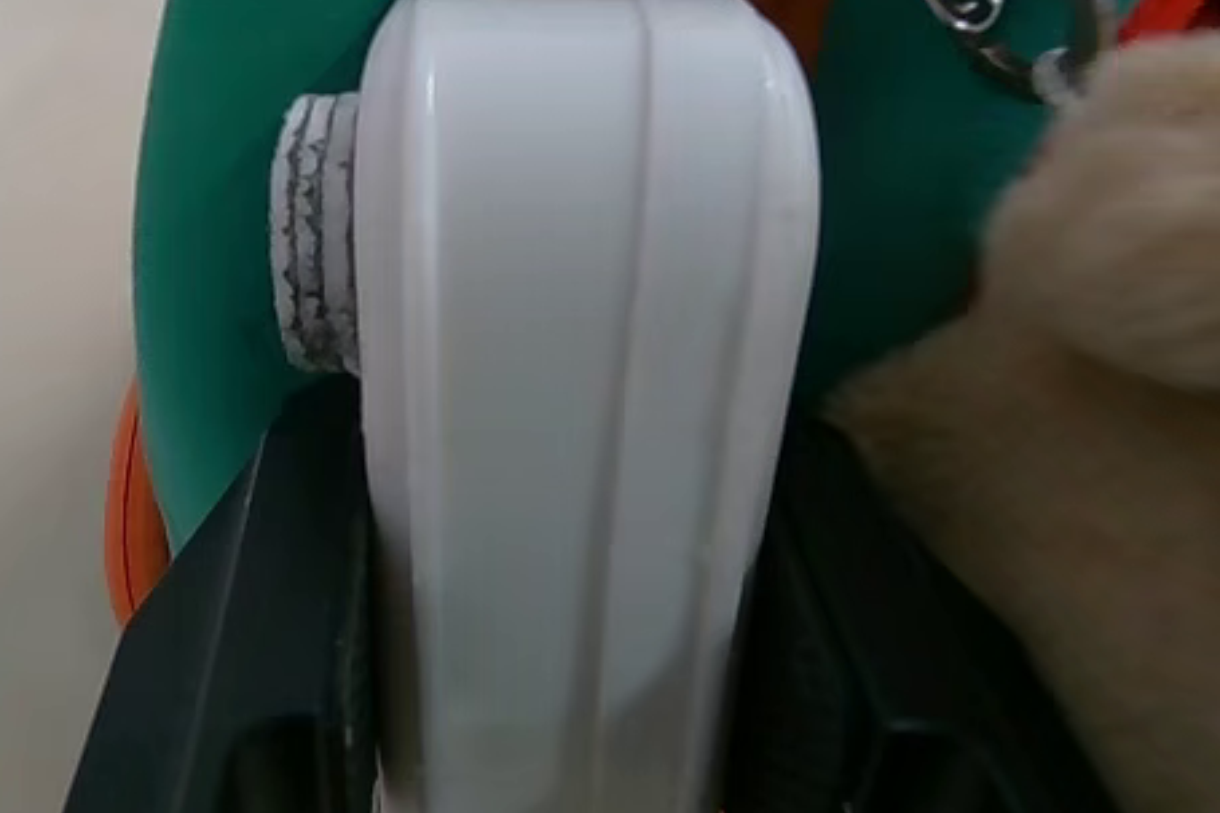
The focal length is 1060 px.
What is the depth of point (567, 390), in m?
0.063
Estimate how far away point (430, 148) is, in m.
0.062
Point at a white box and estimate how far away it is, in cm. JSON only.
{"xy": [575, 170], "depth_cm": 6.2}
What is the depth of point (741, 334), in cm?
6.3
